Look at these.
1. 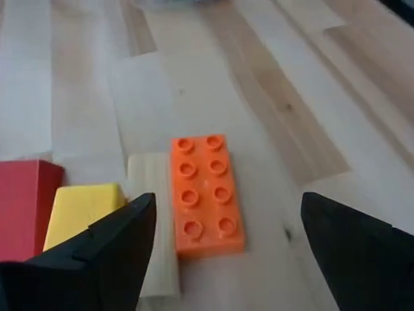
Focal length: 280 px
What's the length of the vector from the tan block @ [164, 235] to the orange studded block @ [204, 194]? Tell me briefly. 32 mm or so.
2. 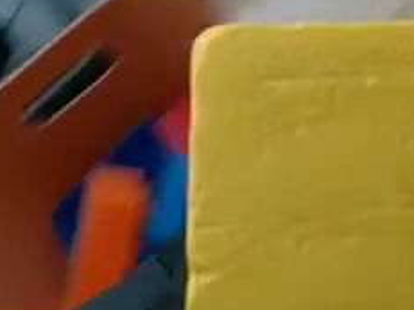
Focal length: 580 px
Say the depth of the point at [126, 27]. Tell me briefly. Depth: 244 mm.
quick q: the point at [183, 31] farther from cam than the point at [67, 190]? no
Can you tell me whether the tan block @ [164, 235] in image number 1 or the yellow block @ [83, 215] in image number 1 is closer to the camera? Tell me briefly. Should be the yellow block.
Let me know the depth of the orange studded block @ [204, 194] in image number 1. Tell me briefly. About 140 mm.
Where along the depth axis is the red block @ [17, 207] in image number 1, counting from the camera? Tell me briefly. I'd estimate 131 mm.
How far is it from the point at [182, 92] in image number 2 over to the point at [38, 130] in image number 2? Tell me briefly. They're about 63 mm apart.
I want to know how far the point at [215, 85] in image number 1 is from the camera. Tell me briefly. The camera is 214 mm from the point at [215, 85] in image number 1.
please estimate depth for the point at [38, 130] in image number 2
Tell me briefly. Approximately 263 mm.
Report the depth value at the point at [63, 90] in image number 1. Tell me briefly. About 209 mm.
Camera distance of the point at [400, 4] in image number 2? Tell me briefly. The point at [400, 4] in image number 2 sits about 257 mm away.
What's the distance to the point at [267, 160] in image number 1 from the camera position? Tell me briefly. The point at [267, 160] in image number 1 sits about 176 mm away.
